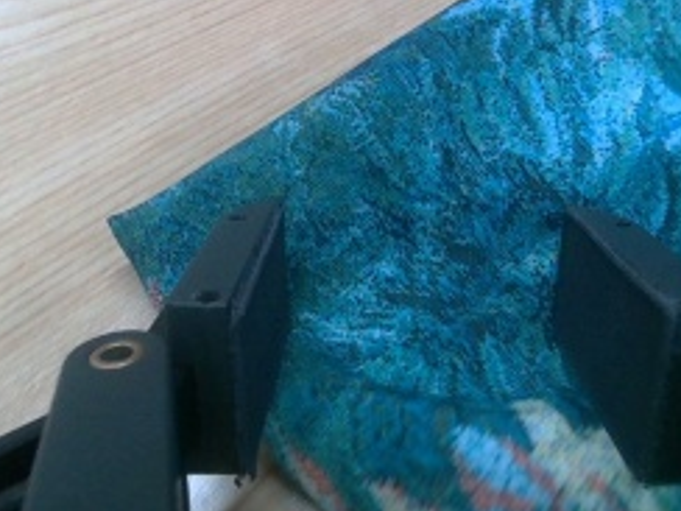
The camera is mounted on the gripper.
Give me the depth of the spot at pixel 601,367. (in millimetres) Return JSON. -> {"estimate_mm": 83}
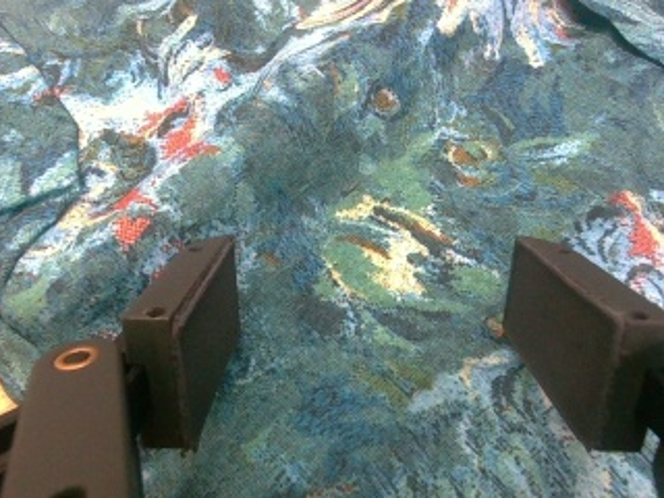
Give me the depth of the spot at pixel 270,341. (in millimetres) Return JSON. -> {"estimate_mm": 81}
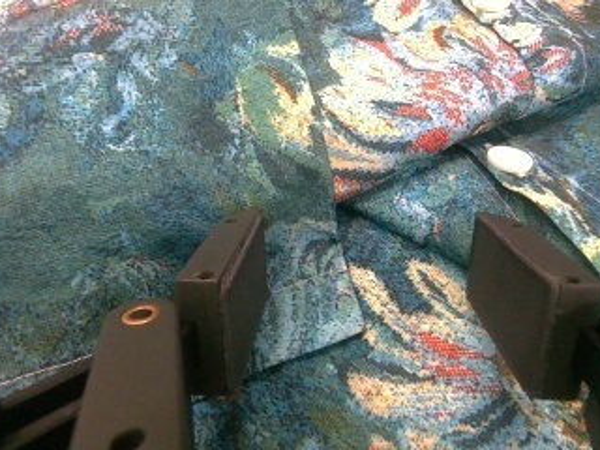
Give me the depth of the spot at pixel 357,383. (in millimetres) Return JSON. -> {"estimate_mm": 104}
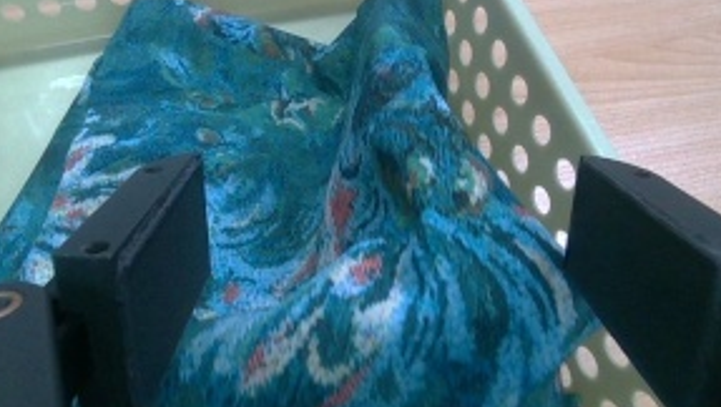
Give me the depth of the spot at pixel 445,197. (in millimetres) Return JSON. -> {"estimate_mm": 101}
